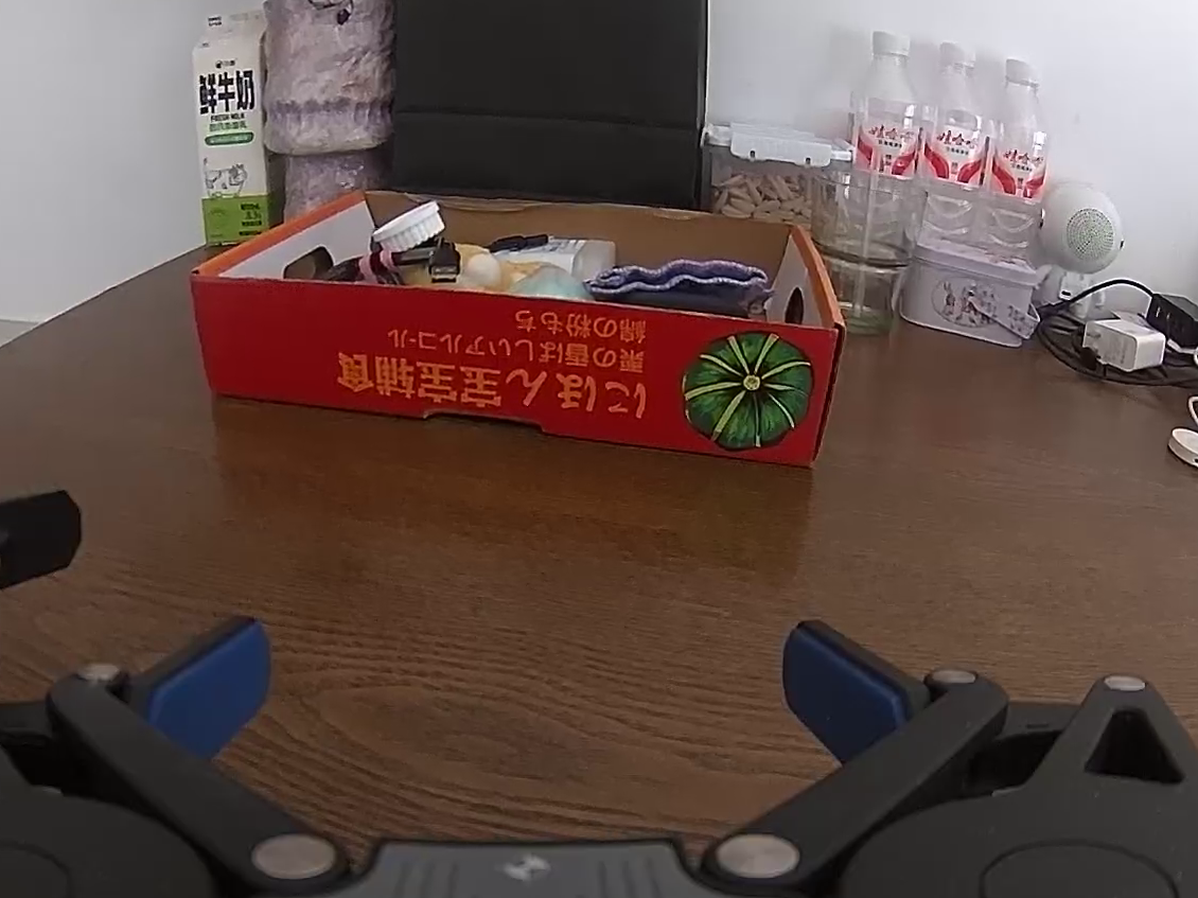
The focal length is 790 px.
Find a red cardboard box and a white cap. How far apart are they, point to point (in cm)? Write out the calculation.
Red cardboard box: pixel (623, 374), depth: about 35.3 cm
White cap: pixel (423, 221), depth: about 42.2 cm
Difference across the image: about 13.6 cm
Depth difference = 42.2 - 35.3 = 6.9 cm
Total distance = sqrt(difference across the image^2 + depth difference^2) = sqrt(13.6^2 + 6.9^2) = 15.3 cm
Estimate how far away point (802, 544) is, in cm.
30.2
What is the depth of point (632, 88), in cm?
55.4
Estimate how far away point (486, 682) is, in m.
0.237
